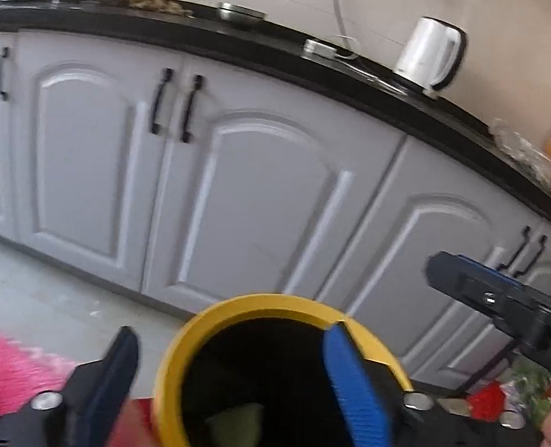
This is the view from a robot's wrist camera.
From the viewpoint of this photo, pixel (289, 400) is 0.45 m away.
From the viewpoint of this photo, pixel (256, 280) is 0.77 m away.
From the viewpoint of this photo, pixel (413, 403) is 0.08 m away.
